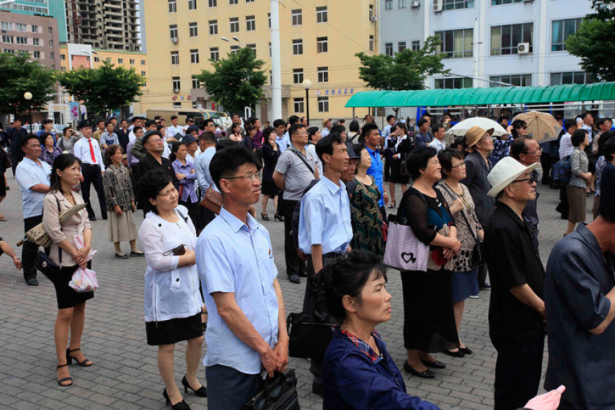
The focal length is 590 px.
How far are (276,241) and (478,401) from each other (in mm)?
6247

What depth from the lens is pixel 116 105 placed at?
144ft

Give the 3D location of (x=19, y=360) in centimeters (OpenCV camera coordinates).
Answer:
(-268, 145, 552)

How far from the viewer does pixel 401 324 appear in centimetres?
630

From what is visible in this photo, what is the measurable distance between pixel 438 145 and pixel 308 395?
28.7 ft

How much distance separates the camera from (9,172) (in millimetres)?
23359

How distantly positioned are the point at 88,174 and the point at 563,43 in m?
38.1

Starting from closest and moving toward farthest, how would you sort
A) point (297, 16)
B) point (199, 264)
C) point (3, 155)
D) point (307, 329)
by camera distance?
point (199, 264)
point (307, 329)
point (3, 155)
point (297, 16)

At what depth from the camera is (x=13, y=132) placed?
19.6 m

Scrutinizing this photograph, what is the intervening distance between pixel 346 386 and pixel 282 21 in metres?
55.3

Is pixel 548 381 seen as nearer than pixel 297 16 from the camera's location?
Yes

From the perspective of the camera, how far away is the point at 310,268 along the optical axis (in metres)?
5.09

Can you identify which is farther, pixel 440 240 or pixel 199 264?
pixel 440 240

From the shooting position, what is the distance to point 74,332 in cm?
526

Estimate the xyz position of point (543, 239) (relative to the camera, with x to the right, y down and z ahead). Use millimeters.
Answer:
(4047, 588, 10164)

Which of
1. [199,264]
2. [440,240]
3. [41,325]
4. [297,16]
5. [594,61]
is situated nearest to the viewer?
[199,264]

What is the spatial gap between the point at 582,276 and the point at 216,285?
177 centimetres

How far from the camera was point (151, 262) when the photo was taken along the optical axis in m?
4.27

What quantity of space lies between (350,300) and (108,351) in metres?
3.90

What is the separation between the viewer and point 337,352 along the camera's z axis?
241 cm

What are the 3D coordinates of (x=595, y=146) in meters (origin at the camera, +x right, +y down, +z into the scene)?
(6.28, -1.28, 12.96)

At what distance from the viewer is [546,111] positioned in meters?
23.4

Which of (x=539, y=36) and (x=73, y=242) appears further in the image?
(x=539, y=36)
